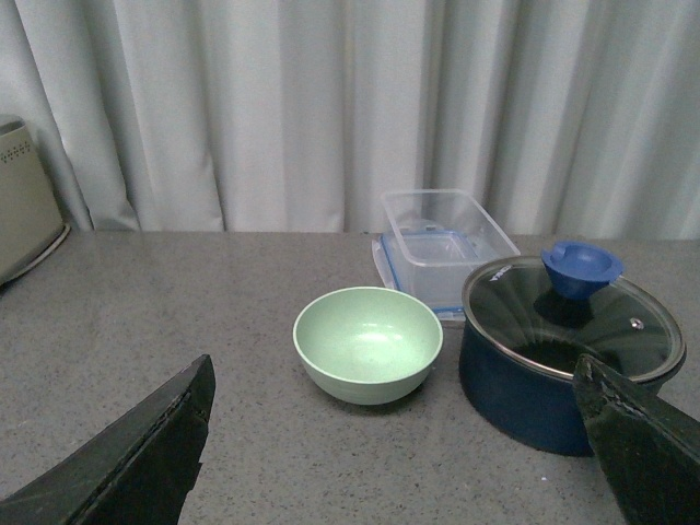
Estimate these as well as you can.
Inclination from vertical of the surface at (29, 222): 4 degrees
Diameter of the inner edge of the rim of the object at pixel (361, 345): 13cm
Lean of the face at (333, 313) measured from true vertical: 21 degrees
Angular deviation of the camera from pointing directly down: 60 degrees
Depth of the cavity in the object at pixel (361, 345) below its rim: 5cm
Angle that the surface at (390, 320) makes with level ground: 61 degrees
